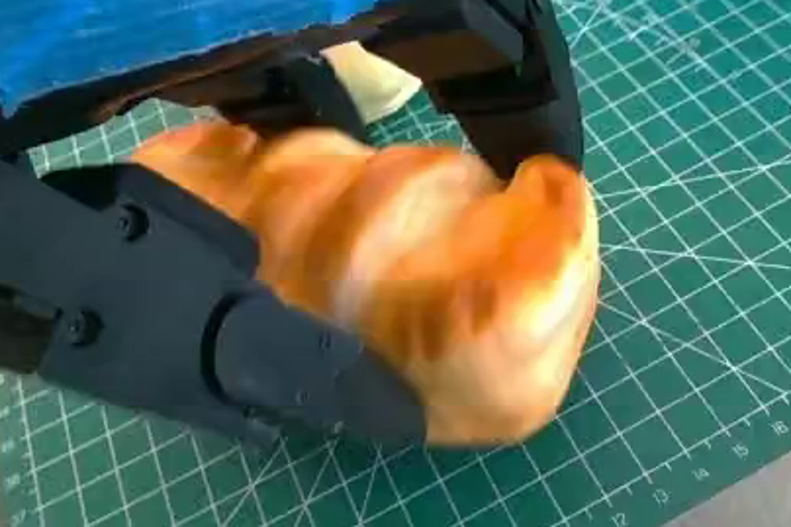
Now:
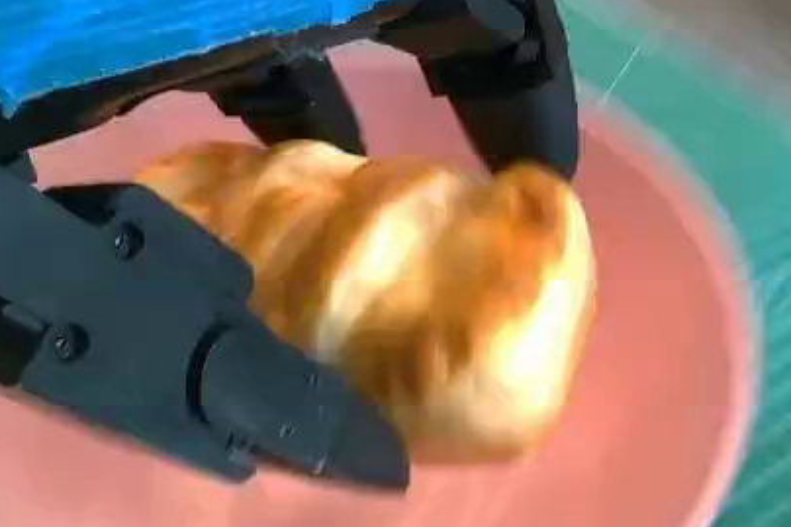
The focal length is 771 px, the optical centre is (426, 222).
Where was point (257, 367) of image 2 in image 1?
on the gripper
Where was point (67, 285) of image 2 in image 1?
on the gripper
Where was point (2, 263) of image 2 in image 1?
on the gripper
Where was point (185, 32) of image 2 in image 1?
on the gripper
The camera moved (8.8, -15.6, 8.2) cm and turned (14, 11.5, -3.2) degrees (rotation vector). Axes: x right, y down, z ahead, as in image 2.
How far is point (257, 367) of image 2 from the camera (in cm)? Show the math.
Match in image 1: it moves with the camera, so can't triangulate
Estimated depth ≈ 9.2 cm
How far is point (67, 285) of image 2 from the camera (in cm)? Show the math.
Match in image 1: it moves with the camera, so can't triangulate
Estimated depth ≈ 7.4 cm
